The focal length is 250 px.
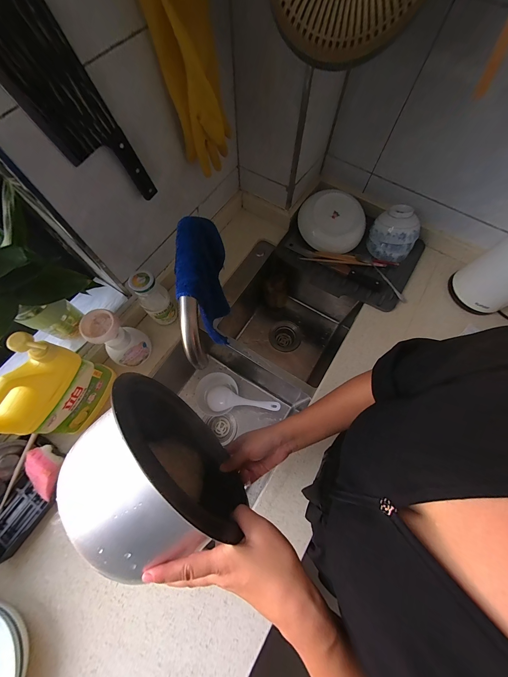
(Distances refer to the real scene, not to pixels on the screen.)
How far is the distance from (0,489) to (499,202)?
1232 millimetres

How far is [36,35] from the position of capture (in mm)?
257

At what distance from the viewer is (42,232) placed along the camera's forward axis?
18.15 inches

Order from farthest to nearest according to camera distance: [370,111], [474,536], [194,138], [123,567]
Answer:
[370,111]
[194,138]
[123,567]
[474,536]

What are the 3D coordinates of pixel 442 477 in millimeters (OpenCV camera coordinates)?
(154, 114, 203)

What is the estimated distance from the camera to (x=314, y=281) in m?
0.697

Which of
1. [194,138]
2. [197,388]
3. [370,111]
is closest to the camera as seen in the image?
[194,138]

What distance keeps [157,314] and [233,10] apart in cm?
55.5

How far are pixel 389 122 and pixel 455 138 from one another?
142 mm

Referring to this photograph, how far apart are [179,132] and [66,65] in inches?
8.16

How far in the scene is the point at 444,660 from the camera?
156 mm

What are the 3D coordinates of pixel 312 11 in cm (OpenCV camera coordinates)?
(6.1, -34.2, 26.2)

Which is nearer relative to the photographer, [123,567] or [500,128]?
[123,567]

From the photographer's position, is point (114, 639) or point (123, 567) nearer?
point (123, 567)

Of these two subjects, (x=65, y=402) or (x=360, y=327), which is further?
(x=360, y=327)

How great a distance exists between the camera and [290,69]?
46.1 cm

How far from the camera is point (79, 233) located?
408mm

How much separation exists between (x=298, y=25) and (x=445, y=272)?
692mm

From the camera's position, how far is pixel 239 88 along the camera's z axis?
528 millimetres

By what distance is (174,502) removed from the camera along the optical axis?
0.211 meters

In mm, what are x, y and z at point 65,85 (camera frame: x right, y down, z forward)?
(-222, -297, 295)

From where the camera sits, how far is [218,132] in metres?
0.459

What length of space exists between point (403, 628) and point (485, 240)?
2.742ft
